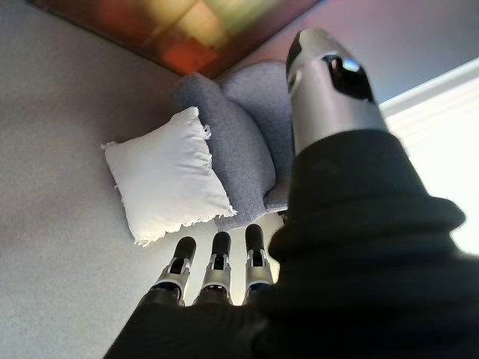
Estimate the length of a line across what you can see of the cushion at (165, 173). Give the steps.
True size ~ 32.5 cm
Opposite edges: (151, 132), (184, 225)
Size in pixels = sqrt((184 - 151)**2 + (225 - 132)**2) = 99 px
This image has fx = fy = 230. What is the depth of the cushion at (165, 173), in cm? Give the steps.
Distance = focal length * true size / size in pixels = 230 * 32.5 / 99 = 75.5 cm
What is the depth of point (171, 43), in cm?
123.7
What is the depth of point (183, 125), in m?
0.737
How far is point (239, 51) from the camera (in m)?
1.522
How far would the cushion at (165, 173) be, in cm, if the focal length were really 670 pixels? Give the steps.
Distance = focal length * true size / size in pixels = 670 * 32.5 / 99 = 219.9 cm
